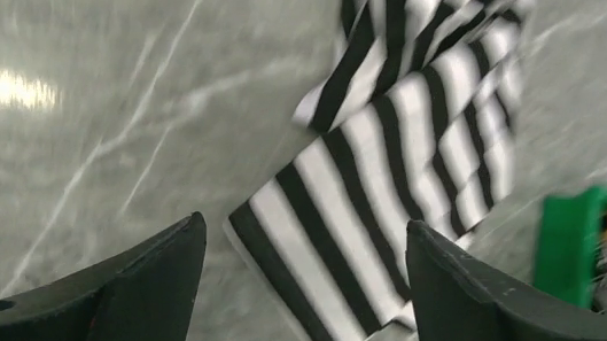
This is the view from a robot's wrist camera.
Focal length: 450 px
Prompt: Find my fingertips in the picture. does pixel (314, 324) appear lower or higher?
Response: Lower

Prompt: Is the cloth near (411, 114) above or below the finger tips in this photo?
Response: Above

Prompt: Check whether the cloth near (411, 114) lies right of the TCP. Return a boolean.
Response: True

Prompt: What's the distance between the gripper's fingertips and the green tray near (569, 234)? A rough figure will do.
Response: 384 millimetres

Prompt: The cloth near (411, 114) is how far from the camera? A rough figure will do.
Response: 314 millimetres

